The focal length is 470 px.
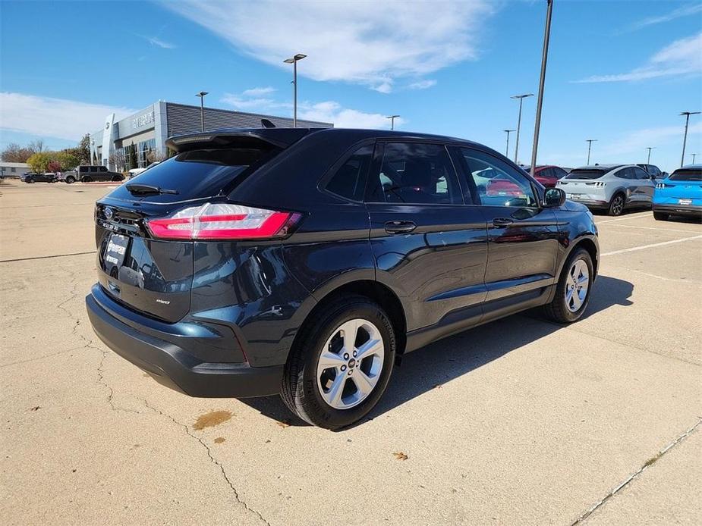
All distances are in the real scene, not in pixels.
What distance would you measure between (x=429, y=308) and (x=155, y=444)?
1790 mm

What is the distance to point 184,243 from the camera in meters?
2.21

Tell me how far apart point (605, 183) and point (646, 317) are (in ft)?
37.0

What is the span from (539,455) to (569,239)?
8.10ft

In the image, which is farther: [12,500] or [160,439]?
[160,439]

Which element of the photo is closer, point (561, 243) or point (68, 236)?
point (561, 243)

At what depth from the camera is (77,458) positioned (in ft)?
7.84

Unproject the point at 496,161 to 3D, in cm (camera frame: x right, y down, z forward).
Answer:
(121, -84, 388)

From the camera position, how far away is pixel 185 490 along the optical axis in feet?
7.17

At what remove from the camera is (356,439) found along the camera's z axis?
263cm

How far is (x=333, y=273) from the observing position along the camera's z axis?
2.46 m

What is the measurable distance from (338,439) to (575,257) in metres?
3.12

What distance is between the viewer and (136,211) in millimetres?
2422

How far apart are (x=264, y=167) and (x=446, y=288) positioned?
149 cm

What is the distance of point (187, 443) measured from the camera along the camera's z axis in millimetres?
2559

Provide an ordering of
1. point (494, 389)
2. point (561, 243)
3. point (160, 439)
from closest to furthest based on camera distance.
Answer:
point (160, 439) < point (494, 389) < point (561, 243)

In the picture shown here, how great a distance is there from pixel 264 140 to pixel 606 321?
3917 mm

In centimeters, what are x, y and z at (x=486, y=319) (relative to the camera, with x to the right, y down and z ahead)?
(103, 43, 358)

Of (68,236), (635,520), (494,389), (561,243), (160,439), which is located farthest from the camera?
(68,236)

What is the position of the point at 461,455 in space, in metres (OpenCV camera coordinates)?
(0.58, 1.02, 2.49)

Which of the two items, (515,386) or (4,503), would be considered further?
(515,386)

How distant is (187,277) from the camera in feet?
7.30

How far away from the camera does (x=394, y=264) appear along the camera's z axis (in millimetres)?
2773
